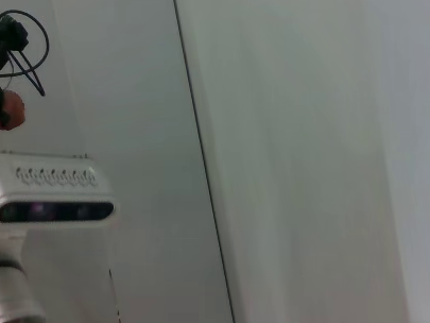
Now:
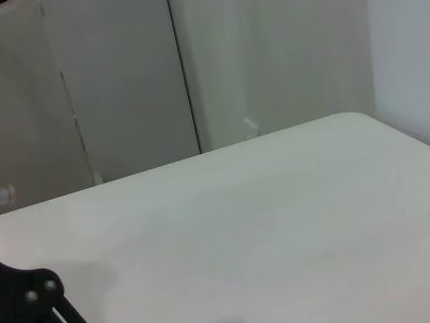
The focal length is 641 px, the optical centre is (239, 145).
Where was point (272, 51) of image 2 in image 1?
[312, 259]
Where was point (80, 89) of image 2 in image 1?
[126, 291]
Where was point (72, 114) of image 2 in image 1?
[117, 315]
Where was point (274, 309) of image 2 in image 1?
out of view
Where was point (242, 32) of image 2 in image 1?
[283, 240]
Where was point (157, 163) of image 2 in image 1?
out of view
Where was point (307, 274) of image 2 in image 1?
out of view
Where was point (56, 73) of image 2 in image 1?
[106, 275]
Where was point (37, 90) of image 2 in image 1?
[86, 291]
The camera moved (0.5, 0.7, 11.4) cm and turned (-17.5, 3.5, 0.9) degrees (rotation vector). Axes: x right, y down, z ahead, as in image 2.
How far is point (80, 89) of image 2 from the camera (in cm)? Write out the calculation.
Same point in image 1: (126, 291)
Lens distortion: small
Without the rotation = (126, 291) rotated by (17.5, -3.5, -0.9) degrees = (89, 95)
Disparity in x = 89 - 80 = 9 px, too small to triangulate
Estimated depth ≈ 224.4 cm
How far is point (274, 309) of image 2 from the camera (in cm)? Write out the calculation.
Same point in image 1: out of view, so can't triangulate
Estimated depth ≈ 48.5 cm
